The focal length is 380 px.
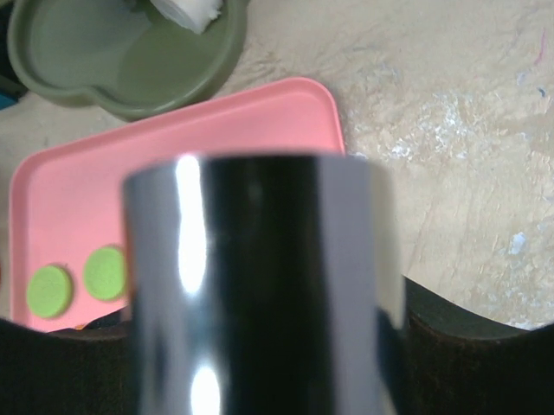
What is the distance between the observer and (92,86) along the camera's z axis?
356 mm

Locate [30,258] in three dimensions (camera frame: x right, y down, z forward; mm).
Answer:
(-225, 46, 352)

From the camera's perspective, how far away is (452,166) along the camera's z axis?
259 millimetres

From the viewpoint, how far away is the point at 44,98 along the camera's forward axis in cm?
37.6

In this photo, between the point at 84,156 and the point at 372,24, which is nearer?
the point at 372,24

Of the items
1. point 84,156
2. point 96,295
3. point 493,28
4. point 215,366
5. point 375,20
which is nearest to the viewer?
point 215,366

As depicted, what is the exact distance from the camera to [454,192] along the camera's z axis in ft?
0.839

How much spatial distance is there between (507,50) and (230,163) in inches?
10.79

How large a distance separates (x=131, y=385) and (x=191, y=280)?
0.90 inches

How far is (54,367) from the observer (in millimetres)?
50

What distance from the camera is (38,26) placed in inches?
15.50

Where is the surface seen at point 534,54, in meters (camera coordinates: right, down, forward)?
(0.182, -0.108, 0.256)

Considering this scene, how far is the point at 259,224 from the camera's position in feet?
0.249

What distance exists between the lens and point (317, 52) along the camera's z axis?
0.305 metres

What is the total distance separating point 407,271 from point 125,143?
0.856 ft

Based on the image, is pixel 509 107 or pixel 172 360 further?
pixel 509 107

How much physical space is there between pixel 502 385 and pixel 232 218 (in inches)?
2.06

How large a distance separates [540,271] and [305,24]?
25.6cm

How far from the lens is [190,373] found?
69 millimetres

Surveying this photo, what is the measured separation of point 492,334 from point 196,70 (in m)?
0.318

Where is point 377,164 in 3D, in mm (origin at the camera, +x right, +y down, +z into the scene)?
(74, -31, 273)

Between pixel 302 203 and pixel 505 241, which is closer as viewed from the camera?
pixel 302 203

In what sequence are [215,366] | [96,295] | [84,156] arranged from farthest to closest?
[84,156]
[96,295]
[215,366]
